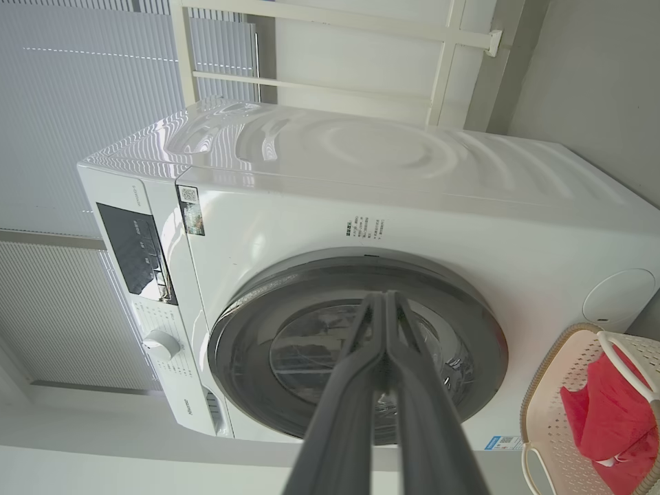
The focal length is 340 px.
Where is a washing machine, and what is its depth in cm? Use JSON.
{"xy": [278, 210], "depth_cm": 41.5}
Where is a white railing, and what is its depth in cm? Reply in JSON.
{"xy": [446, 33], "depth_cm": 98.5}
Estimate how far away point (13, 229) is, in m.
1.47
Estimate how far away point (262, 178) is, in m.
0.44
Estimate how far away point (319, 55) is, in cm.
112.0
